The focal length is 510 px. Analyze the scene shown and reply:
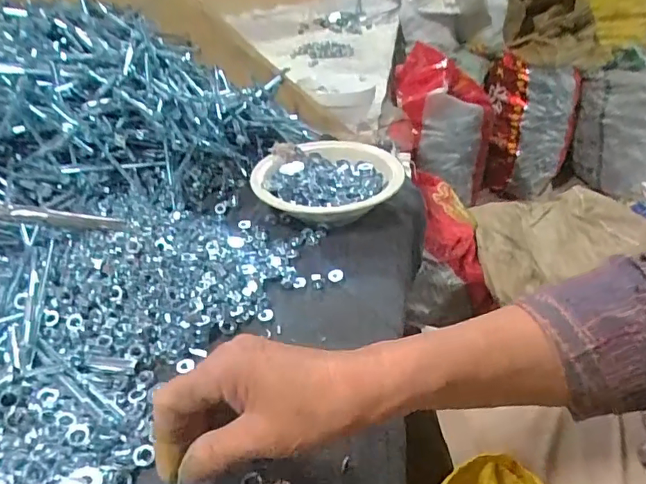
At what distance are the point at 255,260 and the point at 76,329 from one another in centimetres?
16.8

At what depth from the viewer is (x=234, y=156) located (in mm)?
678

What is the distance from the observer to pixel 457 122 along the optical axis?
1.138 m

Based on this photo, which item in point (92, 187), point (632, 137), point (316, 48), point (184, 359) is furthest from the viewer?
point (632, 137)

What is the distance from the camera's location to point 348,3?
5.795 feet

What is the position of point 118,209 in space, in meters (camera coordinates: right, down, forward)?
(-0.233, -0.037, 0.593)

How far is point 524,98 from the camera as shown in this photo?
1621 mm

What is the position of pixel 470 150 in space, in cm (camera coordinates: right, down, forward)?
(34.8, -21.7, 121.1)

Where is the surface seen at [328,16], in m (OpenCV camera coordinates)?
(0.019, -0.741, 1.697)

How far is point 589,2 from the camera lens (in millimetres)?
1726

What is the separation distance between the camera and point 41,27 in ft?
2.149

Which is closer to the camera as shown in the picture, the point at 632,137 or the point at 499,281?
the point at 499,281

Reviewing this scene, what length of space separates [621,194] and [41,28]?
163.8 centimetres

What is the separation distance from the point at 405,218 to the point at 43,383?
39.3 cm

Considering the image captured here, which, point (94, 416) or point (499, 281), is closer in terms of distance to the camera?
point (94, 416)

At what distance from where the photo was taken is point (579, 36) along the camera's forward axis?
1.654 meters

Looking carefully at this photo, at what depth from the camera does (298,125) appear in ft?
2.378

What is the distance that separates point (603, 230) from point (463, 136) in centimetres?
50.0

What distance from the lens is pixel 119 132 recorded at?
634 millimetres

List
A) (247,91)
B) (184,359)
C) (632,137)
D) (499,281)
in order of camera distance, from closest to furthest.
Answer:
(184,359) → (247,91) → (499,281) → (632,137)

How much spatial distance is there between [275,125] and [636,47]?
63.27 inches

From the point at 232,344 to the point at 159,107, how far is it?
0.432m

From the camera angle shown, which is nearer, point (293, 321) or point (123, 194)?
point (293, 321)
